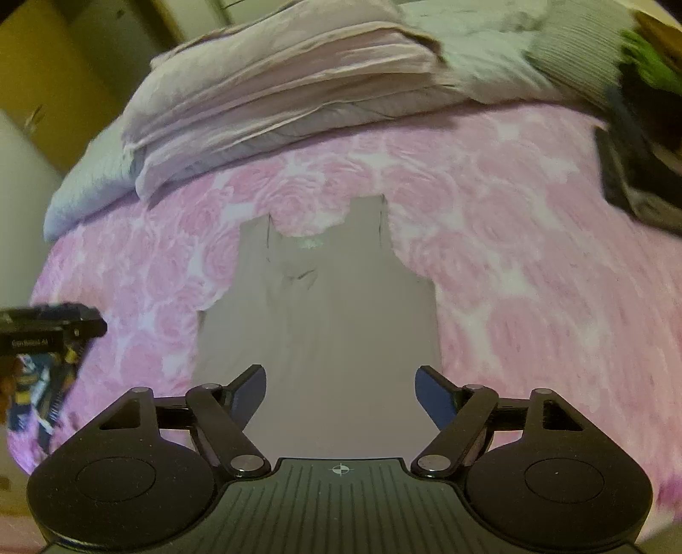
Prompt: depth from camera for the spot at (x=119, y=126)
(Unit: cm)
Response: 87.6 cm.

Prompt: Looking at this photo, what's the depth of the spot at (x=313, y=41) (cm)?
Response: 43.1 cm.

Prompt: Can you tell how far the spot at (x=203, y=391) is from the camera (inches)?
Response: 3.5 in.

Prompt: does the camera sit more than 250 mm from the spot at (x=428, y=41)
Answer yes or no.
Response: Yes.

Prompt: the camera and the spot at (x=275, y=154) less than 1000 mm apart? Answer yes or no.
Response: Yes.

